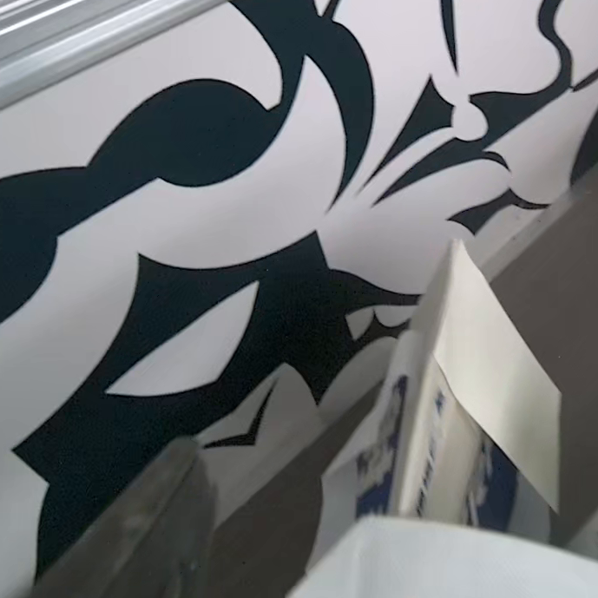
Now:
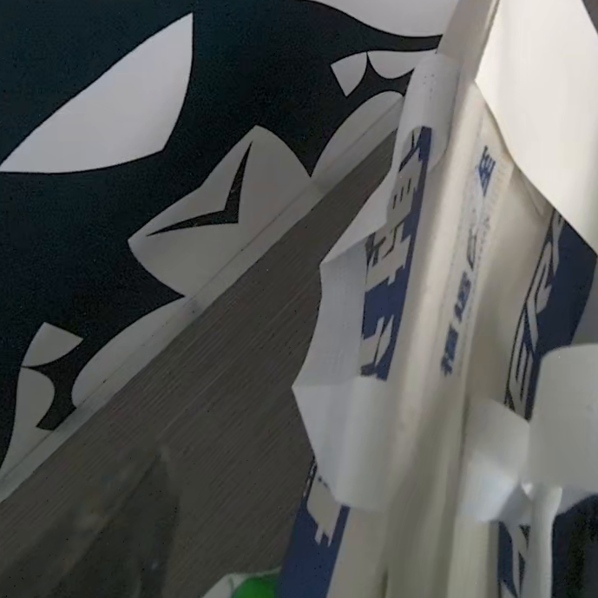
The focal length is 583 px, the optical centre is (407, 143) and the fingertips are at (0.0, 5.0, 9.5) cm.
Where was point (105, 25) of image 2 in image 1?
[203, 290]
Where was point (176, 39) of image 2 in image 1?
[244, 298]
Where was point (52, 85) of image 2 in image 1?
[158, 331]
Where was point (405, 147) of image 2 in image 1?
[390, 387]
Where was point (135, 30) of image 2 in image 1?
[220, 293]
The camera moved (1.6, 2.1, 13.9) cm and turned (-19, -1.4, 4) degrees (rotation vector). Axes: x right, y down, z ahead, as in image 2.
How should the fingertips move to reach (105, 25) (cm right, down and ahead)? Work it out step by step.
In image 1: (203, 290)
Lens distortion: small
Without the rotation = (203, 290) rotated by (19, 1.4, -4) degrees = (229, 106)
Shift in x = 229 - 105 = 124 px
Pixels from centre = 229 - 407 = -178 px
Depth = (focal length · move right - pixels from centre · move ahead) / shift = (583 · 1.6 - (-178) · 13.9) / 124 = (932.8 - (-2474.2)) / 124 = 3407 / 124 = 27.5 cm
Right of the camera ≈ -14.3 cm
Down from the camera ≈ -5.2 cm
From the fingertips = (right, down, depth) - fingertips = (-14.3, -5.2, 27.5) - (0.0, 5.0, 9.5) = (-14.3, -10.2, 18.0) cm
Between the fingers? no
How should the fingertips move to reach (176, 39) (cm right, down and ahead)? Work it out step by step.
In image 1: (244, 298)
Lens distortion: small
Without the rotation = (244, 298) rotated by (19, 1.4, -4) degrees = (269, 111)
Shift in x = 269 - 176 = 93 px
Pixels from centre = 269 - 407 = -138 px
Depth = (focal length · move right - pixels from centre · move ahead) / shift = (583 · 1.6 - (-138) · 13.9) / 93 = (932.8 - (-1918.2)) / 93 = 2851 / 93 = 30.7 cm
Right of the camera ≈ -12.1 cm
Down from the camera ≈ -5.1 cm
From the fingertips = (right, down, depth) - fingertips = (-12.1, -5.1, 30.7) - (0.0, 5.0, 9.5) = (-12.1, -10.1, 21.2) cm
Between the fingers? no
